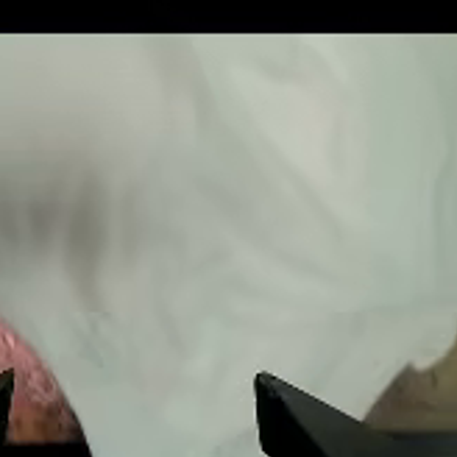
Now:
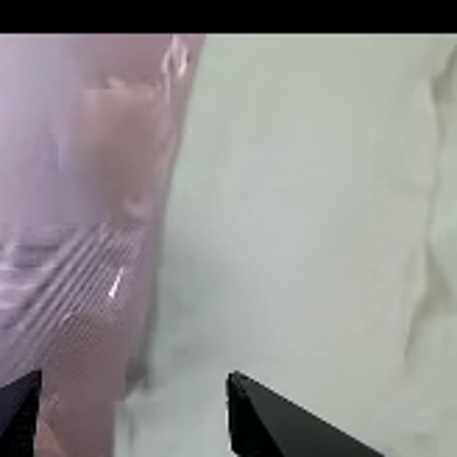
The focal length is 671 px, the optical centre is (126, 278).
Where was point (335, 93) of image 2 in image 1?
out of view
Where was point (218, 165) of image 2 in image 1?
out of view
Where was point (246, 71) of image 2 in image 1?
out of view
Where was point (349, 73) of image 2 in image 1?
out of view
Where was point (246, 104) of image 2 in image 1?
out of view
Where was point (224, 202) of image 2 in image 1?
out of view
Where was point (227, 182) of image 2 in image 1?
out of view
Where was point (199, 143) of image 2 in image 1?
out of view
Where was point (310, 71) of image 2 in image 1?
out of view
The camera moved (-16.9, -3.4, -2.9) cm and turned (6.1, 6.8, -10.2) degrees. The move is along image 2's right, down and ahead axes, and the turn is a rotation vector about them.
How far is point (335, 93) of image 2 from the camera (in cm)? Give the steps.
Same point in image 1: out of view, so can't triangulate
Depth by eye: about 24.4 cm
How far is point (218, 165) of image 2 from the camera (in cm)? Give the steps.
Same point in image 1: out of view, so can't triangulate
Depth by eye: about 22.7 cm
